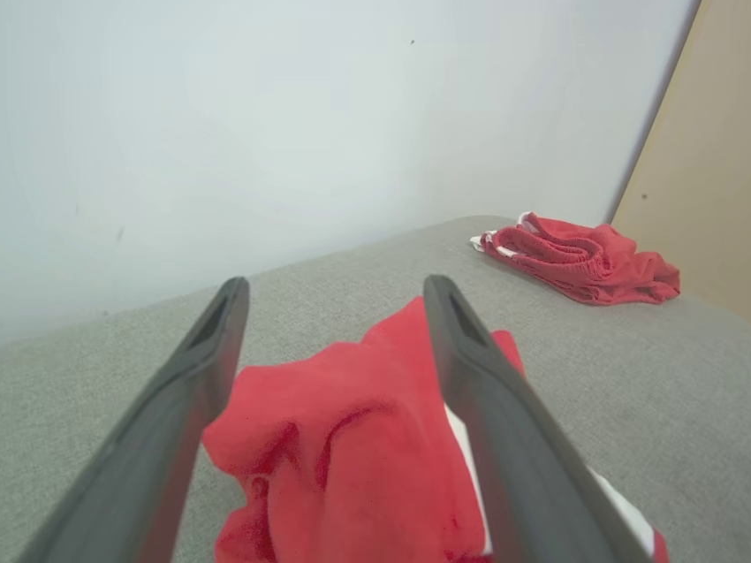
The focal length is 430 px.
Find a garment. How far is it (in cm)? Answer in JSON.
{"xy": [580, 257], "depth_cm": 40.4}
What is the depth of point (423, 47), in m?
0.584
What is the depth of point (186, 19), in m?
0.399
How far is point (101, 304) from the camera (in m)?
0.464
